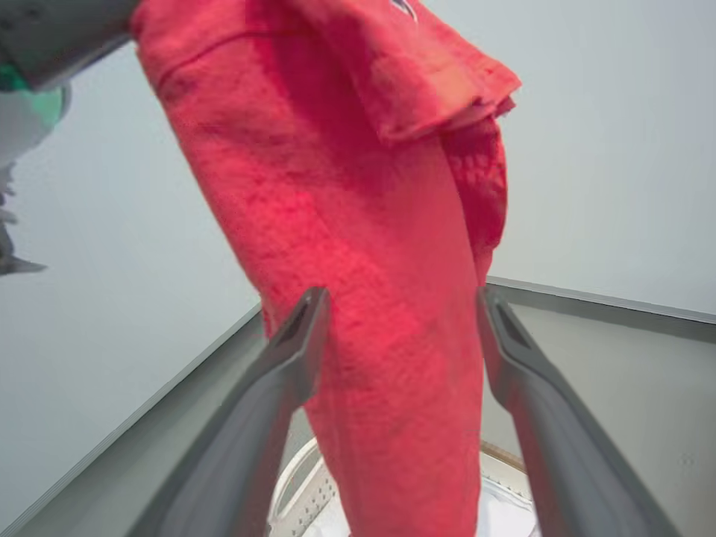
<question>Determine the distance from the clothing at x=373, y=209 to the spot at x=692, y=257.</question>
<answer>0.678 m</answer>
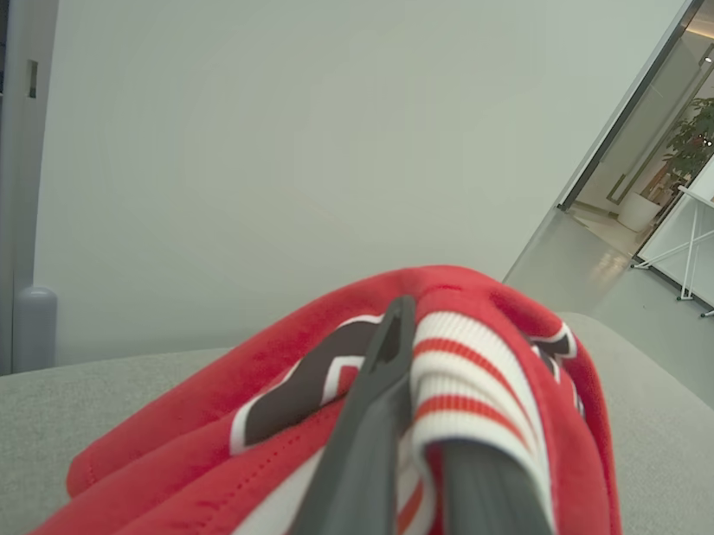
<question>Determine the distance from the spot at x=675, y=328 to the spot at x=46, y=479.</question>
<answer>3.280 m</answer>
